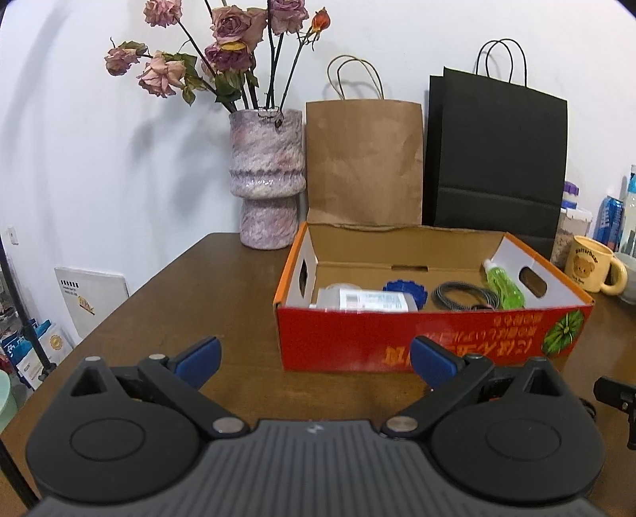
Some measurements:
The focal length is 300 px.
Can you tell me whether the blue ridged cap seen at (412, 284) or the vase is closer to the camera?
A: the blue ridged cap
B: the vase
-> A
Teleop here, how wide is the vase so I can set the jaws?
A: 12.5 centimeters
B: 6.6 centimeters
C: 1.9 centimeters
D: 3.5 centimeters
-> A
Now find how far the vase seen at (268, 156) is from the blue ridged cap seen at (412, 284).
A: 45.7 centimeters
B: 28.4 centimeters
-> B
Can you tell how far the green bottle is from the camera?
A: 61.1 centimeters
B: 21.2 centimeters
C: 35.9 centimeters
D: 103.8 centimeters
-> C
